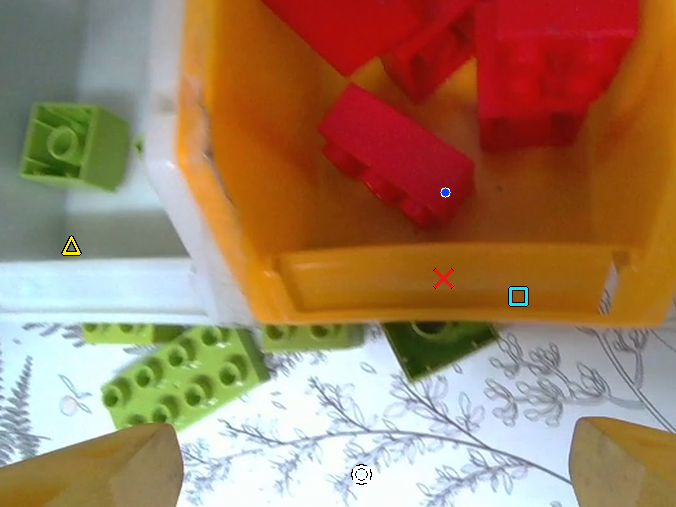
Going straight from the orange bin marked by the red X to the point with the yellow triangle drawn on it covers 17 cm.
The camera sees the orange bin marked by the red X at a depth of 14 cm.
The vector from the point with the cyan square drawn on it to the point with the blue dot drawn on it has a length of 4 cm.
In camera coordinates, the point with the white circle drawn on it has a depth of 18 cm.
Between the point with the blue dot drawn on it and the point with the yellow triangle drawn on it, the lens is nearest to the point with the blue dot drawn on it.
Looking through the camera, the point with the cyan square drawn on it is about 14 cm away.
